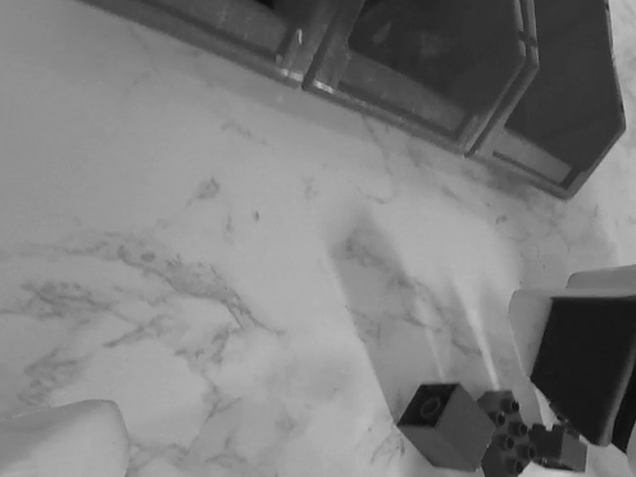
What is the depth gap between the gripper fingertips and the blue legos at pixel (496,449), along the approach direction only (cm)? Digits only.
14.4

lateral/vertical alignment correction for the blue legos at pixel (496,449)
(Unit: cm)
right: 7.2 / down: 16.9

